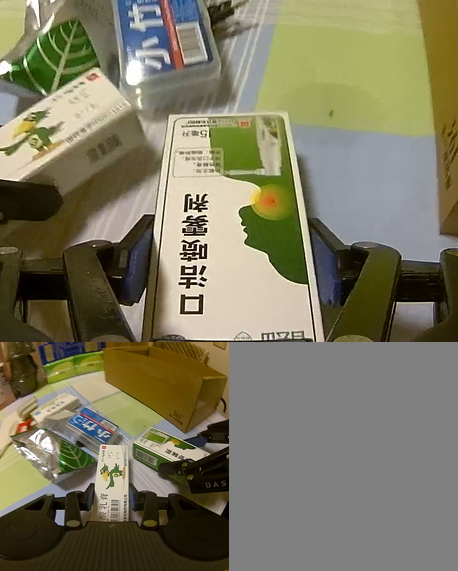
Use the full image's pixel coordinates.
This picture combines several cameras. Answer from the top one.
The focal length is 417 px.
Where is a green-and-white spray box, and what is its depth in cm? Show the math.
Pixel: (235, 225)
Edge pixels: (154, 229), (308, 229)
Apparent span = 308 - 154 = 154 px
Actual span ≈ 4.8 cm
Depth = focal length · actual span / apparent span = 417 · 4.8 / 154 = 13.0 cm
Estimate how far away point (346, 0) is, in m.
0.31
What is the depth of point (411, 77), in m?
0.24
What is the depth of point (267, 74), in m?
0.26
